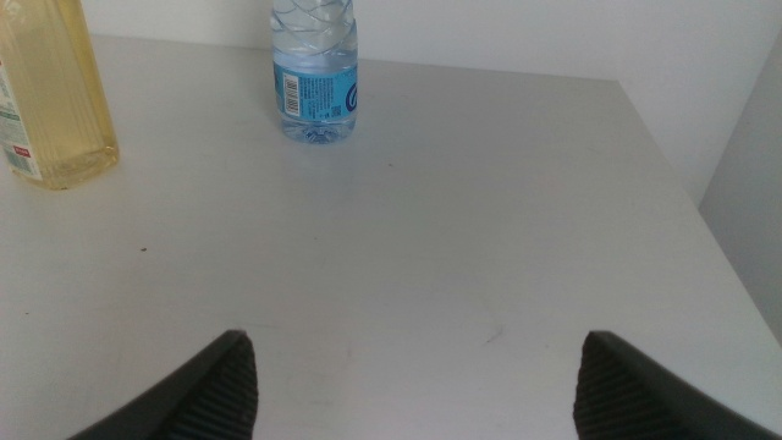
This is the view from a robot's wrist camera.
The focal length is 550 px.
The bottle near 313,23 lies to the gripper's left.
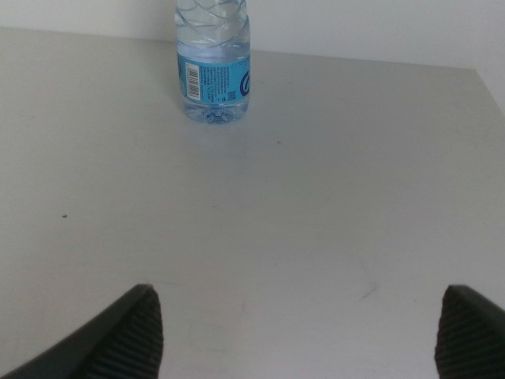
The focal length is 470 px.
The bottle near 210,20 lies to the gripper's left.
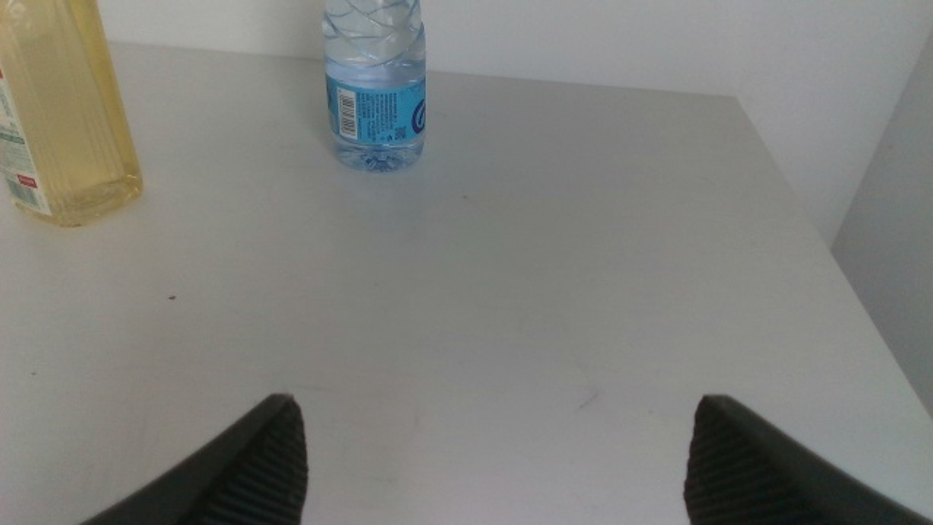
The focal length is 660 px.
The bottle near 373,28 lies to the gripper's left.
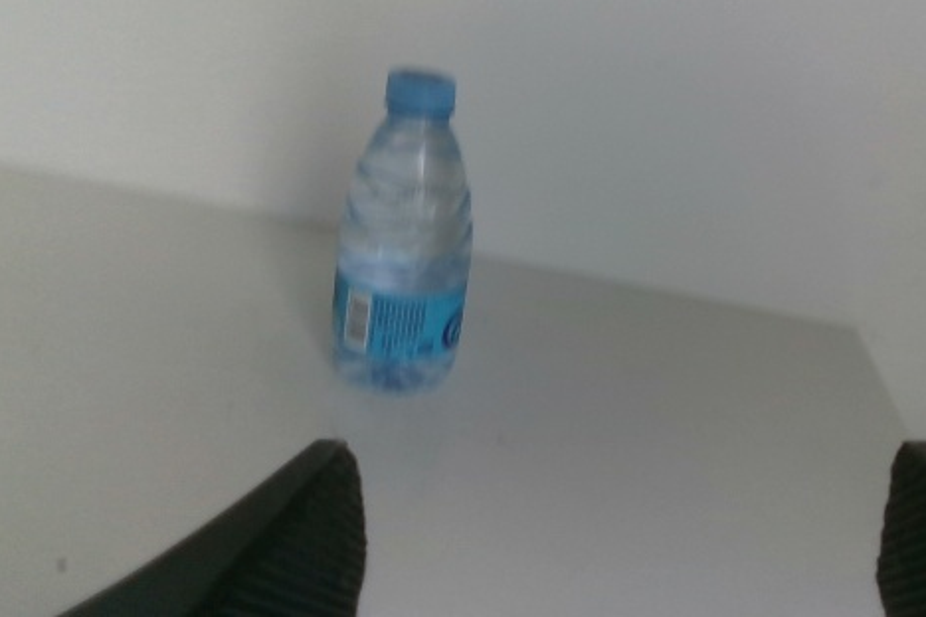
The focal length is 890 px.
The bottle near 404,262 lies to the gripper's left.
